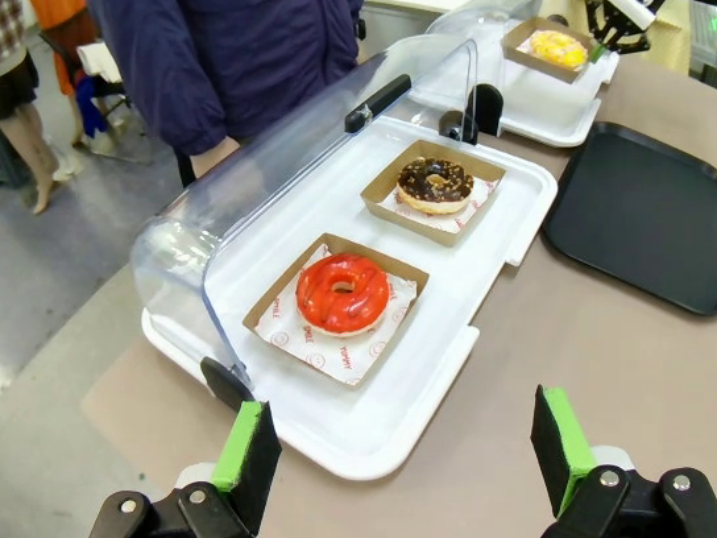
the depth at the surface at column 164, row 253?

Roughly 33.6 cm from the viewpoint.

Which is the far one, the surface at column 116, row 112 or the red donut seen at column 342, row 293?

The surface at column 116, row 112, by depth.

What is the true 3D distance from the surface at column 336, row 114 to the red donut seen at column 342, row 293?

The distance is about 17.1 cm.

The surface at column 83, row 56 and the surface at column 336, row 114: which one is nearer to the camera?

Pretty sure it's the surface at column 336, row 114.

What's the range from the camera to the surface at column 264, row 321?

Maybe 47.3 cm.

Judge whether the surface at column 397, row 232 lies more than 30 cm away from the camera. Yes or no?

yes

